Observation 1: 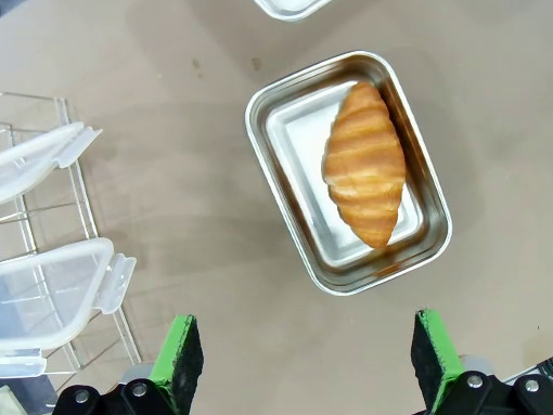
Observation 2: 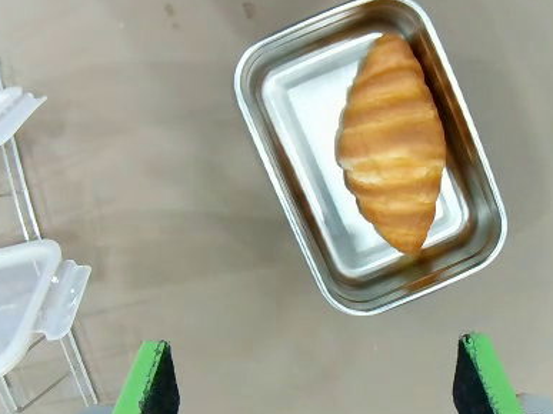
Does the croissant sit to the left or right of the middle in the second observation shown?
right
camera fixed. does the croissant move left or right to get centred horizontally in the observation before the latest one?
left
